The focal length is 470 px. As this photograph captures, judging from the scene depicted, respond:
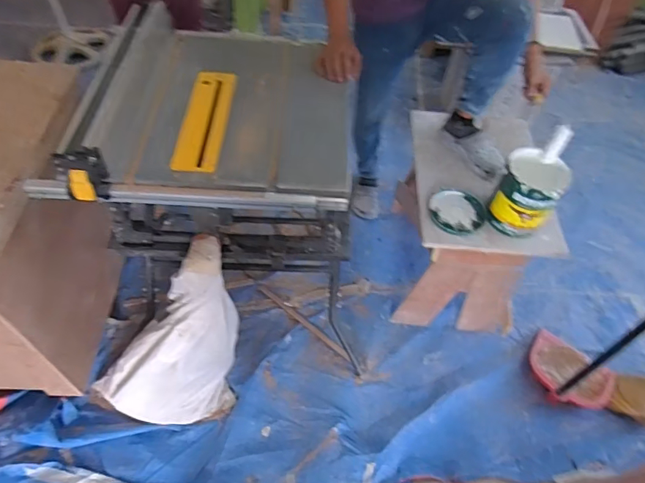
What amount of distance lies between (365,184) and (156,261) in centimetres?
105.6

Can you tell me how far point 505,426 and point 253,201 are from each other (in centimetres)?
117.8

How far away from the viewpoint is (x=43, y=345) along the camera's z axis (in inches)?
47.93

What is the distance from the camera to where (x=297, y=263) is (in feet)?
4.615

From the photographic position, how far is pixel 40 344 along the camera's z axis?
120.5 cm

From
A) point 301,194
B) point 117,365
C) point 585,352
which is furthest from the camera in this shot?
point 585,352

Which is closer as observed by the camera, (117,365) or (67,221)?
(67,221)

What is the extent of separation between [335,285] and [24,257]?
0.868 metres

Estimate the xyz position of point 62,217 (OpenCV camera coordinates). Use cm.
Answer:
(-68.3, -6.2, 122.8)

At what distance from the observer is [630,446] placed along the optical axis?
5.172 ft

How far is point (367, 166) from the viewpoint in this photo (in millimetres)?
2104

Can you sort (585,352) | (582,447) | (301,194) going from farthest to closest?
(585,352) → (582,447) → (301,194)

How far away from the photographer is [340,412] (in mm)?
1564

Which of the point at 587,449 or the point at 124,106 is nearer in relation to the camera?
the point at 124,106

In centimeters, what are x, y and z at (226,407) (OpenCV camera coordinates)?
(-31.5, 54.2, 152.5)

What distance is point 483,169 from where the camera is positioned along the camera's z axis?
154.5cm

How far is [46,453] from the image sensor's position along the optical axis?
1.444 meters

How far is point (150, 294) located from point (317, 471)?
776mm

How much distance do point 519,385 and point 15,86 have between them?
5.852 ft

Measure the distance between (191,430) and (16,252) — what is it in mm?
773

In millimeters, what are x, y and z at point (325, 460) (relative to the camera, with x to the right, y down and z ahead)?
(9, 689, 1472)

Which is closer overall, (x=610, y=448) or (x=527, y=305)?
(x=610, y=448)

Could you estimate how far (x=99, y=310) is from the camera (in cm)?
151.5
